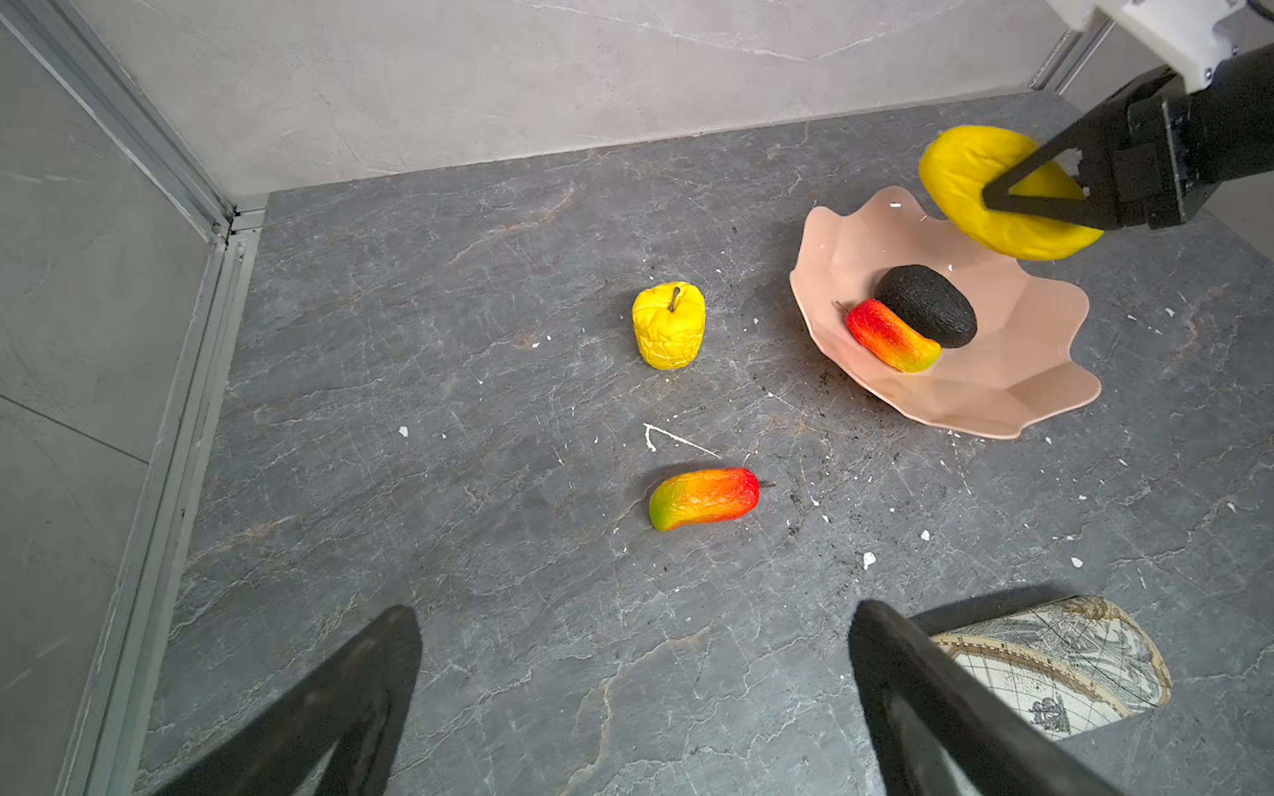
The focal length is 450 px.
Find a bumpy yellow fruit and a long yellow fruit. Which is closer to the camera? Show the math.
Bumpy yellow fruit: pixel (669, 326), depth ~ 36.3 cm
Long yellow fruit: pixel (966, 180), depth ~ 31.9 cm
Compare the depths: 31.9 < 36.3
Closer to the camera: long yellow fruit
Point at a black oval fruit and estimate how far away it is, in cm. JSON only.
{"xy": [927, 304], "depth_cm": 39.5}
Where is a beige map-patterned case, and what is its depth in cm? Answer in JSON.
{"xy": [1056, 662], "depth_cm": 28.4}
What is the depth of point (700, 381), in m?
0.40
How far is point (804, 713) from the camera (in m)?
0.29
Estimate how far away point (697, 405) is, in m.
0.39
